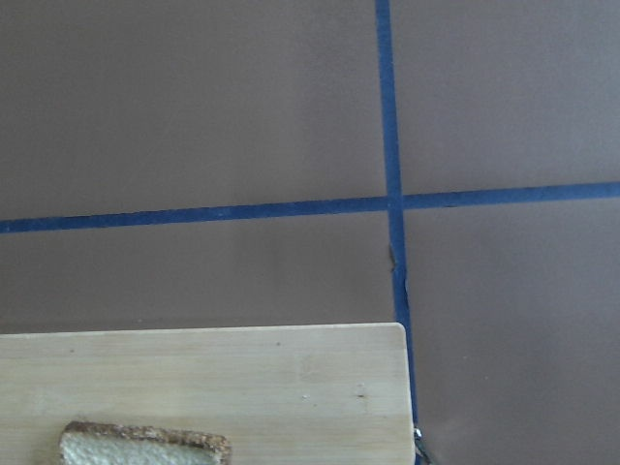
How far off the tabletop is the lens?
Approximately 31.0 cm
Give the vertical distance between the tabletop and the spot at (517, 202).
Approximately 0.0 cm
